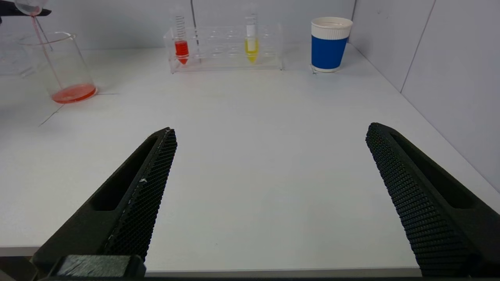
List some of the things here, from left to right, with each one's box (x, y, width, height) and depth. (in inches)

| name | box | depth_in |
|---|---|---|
| clear glass beaker | [18, 32, 79, 71] | 16.2 |
| clear test tube rack | [164, 24, 119, 50] | 24.2 |
| test tube | [174, 12, 15, 52] | 20.5 |
| test tube | [245, 5, 14, 59] | 20.0 |
| blue paper cup | [311, 17, 42, 55] | 18.3 |

